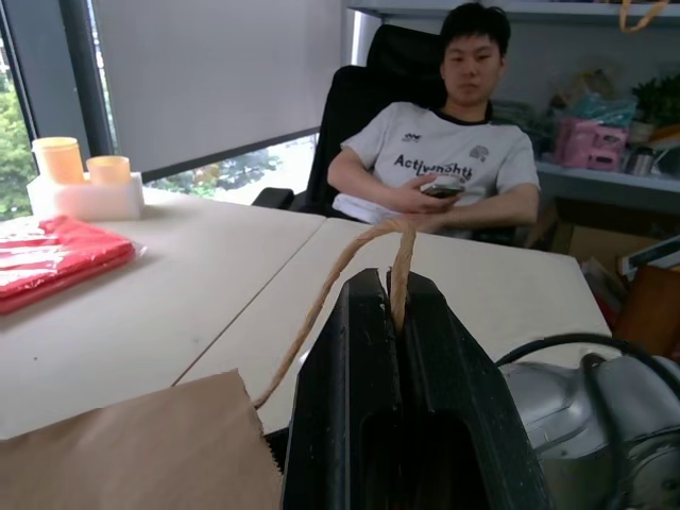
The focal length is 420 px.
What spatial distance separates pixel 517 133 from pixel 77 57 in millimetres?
1032

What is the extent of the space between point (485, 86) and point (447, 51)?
127 millimetres

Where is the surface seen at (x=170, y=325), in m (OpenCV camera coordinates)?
(-0.177, 0.072, 0.434)

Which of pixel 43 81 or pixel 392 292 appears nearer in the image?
pixel 392 292

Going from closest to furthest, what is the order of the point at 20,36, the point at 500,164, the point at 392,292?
the point at 392,292 < the point at 20,36 < the point at 500,164

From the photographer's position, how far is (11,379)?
35.1 cm

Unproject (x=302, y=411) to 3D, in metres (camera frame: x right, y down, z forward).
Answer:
(-0.006, 0.023, 0.061)

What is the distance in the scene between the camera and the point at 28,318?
0.43 metres

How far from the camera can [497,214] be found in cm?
94.3

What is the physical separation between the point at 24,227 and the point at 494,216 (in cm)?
87.2

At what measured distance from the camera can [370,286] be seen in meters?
0.08

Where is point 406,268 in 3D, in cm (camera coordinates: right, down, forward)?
(1.3, 0.2, 8.1)

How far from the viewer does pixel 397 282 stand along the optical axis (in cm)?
7.8

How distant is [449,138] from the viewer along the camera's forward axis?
1047 millimetres

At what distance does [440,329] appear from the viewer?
0.07 metres

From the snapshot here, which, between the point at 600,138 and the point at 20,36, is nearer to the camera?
the point at 20,36

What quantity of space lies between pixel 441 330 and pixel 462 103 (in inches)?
43.57

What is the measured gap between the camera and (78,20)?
810 millimetres

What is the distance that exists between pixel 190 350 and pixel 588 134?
1.41 meters

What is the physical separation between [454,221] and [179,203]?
577 millimetres

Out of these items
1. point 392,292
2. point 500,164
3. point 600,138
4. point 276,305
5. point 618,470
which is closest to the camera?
point 392,292

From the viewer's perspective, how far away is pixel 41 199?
63.6 cm

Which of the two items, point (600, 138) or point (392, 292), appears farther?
point (600, 138)
